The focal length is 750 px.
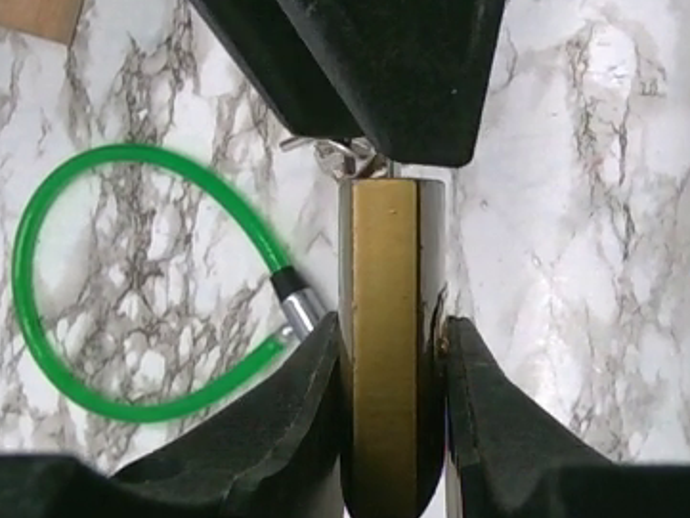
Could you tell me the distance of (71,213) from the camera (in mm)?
554

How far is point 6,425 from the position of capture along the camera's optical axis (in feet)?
1.903

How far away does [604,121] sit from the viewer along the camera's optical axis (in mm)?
396

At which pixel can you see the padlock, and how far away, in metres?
[387,253], 0.093 metres

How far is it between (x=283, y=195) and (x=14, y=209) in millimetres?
224

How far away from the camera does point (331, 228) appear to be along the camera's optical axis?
0.467 m

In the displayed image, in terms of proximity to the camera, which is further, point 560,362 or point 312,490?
point 560,362

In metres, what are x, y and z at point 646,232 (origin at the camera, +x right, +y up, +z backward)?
(0.163, 0.014, -0.388)

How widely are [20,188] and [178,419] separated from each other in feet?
0.695

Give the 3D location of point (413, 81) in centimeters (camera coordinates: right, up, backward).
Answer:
(0.8, 2.1, -8.9)

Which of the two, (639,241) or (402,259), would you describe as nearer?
(402,259)

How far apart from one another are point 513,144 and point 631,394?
153 mm

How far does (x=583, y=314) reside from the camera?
40.2 centimetres

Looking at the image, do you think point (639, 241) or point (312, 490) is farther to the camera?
point (639, 241)

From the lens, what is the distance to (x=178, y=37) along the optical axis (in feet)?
1.689

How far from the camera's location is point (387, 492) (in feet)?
0.318

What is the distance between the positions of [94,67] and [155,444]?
10.42 inches

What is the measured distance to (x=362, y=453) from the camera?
0.316 ft
